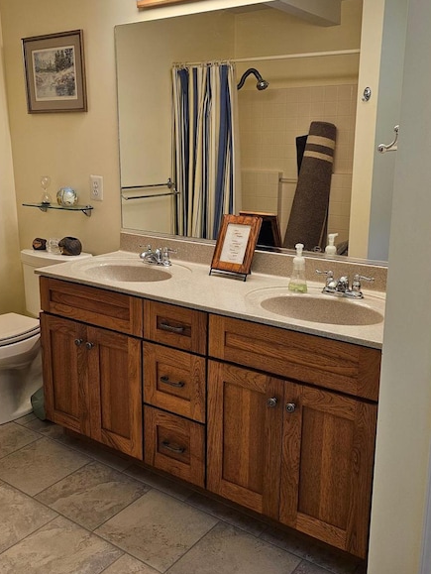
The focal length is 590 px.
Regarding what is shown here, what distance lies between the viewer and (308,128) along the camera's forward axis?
2.26 metres

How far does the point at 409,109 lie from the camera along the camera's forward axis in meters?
1.48

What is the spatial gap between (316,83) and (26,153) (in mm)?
1767

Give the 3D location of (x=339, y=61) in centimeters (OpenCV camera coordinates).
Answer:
(45, -82, 216)

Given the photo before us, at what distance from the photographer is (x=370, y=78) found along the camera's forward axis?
82.8 inches

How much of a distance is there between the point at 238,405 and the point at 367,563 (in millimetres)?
625

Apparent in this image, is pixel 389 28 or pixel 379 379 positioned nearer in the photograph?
pixel 379 379

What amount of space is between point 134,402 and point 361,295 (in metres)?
0.96

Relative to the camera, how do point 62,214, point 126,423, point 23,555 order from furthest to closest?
point 62,214 → point 126,423 → point 23,555

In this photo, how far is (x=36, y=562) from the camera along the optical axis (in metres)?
1.96

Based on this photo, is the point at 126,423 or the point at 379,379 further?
the point at 126,423

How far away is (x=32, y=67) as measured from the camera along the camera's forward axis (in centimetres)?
307

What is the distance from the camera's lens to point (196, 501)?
231 cm

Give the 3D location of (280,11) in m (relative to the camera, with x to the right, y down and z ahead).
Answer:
(0.25, -1.06, 2.26)

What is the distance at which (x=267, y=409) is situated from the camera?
1961 mm

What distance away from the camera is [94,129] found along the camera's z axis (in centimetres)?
289

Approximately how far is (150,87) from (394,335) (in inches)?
66.1

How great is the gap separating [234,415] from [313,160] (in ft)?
3.30

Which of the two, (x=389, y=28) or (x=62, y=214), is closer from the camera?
(x=389, y=28)

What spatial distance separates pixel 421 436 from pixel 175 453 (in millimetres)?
976

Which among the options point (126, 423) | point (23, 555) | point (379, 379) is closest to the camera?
point (379, 379)

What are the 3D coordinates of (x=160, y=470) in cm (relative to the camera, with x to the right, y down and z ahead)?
(-23, 74, 239)

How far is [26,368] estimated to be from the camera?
119 inches
